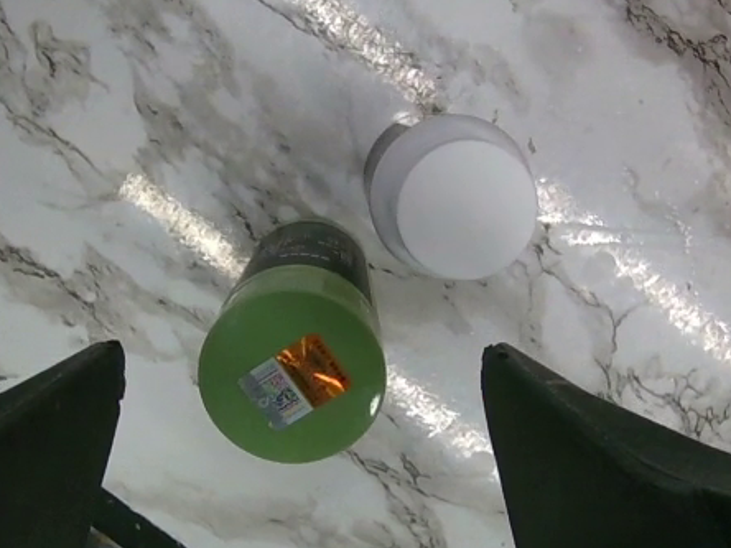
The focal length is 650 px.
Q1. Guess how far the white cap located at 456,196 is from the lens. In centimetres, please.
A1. 17.5 centimetres from the camera.

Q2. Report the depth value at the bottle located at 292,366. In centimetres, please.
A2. Roughly 16.5 centimetres from the viewpoint.

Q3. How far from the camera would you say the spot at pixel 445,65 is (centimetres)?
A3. About 25.1 centimetres.

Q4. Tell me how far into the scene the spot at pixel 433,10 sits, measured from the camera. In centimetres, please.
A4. Maybe 24.6 centimetres.

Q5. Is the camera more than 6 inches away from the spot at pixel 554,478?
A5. no

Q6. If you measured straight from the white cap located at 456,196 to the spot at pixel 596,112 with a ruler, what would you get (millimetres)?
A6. 114 millimetres

